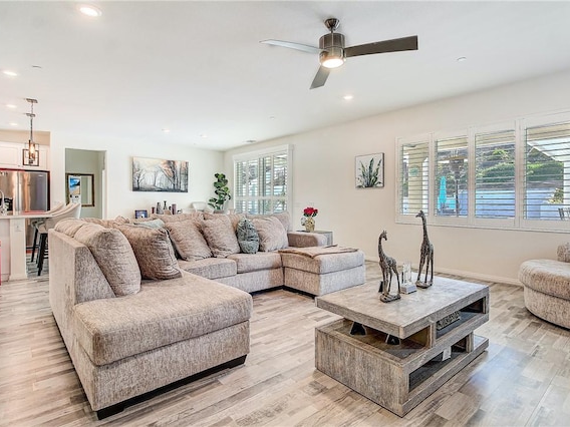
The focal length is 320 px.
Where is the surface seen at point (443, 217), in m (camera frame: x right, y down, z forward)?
(2.38, 0.05, 4.88)

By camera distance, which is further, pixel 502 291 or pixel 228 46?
pixel 502 291

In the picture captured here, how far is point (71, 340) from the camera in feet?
6.68

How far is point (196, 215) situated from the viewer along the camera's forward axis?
13.3 ft

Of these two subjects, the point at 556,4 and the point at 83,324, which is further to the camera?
the point at 556,4

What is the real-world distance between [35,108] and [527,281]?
23.3 feet

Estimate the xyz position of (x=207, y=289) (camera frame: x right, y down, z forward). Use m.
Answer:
(-0.55, 0.54, 2.27)

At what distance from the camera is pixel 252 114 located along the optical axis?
18.5 feet

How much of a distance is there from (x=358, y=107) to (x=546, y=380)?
4263 mm

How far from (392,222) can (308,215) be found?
64.7 inches

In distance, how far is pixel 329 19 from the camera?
265 centimetres

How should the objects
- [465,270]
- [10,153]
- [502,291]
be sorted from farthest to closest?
[10,153] > [465,270] > [502,291]

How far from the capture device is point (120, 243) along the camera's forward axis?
6.93 ft

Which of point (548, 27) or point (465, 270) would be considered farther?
point (465, 270)

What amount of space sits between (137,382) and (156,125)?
5724 mm

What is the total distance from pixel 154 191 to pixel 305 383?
7.40 meters

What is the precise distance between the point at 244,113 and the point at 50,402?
4.74m

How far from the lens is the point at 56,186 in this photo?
691 centimetres

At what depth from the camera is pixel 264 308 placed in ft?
10.9

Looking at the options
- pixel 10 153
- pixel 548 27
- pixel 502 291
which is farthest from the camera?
pixel 10 153

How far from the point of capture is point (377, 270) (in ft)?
16.6

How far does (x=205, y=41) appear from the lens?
304cm

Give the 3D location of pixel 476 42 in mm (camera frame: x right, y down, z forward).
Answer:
(1817, -1627, 3076)
